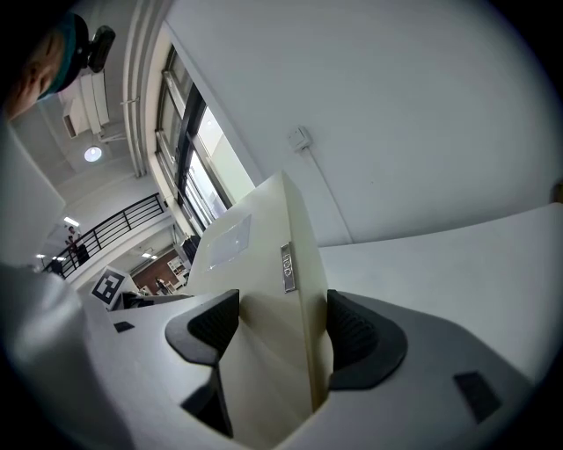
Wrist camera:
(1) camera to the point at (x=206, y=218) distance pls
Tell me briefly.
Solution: Looks like 232.5 cm.
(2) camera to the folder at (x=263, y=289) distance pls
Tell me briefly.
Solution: Looks like 10.3 cm.
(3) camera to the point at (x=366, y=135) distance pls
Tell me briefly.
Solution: Looks like 34.9 cm.
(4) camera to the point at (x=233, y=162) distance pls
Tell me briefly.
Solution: Looks like 126.8 cm.
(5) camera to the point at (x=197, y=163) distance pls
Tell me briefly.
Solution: Looks like 176.0 cm.
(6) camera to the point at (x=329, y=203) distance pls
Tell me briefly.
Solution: Looks like 55.9 cm.
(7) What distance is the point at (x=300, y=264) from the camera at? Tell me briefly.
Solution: 10.2 cm from the camera.
